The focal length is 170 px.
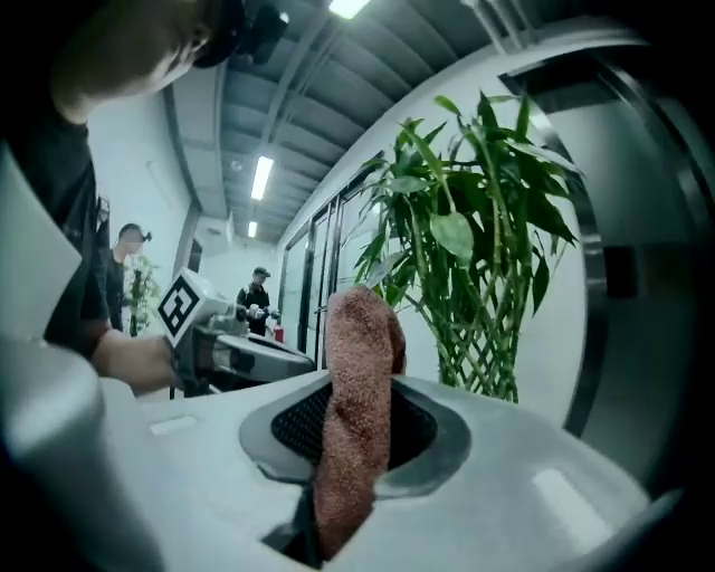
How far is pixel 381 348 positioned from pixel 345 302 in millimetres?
34

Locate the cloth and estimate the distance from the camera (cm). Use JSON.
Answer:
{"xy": [361, 369], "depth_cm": 7.3}

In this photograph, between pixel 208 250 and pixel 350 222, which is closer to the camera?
pixel 350 222

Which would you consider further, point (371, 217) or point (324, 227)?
point (324, 227)

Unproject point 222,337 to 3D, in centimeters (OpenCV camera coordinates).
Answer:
(-13.4, 5.2, 13.6)

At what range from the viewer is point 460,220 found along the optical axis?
22.7 cm

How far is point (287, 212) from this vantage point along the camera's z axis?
11.990 feet

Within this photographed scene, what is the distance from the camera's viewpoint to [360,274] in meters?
0.498

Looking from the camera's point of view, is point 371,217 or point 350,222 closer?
point 371,217

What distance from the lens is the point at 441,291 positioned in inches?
13.71

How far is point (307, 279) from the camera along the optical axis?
259.0 cm

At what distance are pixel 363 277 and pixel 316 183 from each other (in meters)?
3.074

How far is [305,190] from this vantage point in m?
2.959

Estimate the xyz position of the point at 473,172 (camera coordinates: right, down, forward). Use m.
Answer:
(0.253, -0.252, 0.293)

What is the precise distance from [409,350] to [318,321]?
4.461 ft

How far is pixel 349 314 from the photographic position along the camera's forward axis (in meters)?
0.096

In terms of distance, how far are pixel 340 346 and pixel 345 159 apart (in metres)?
2.713

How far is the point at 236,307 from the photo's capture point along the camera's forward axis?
18.9cm
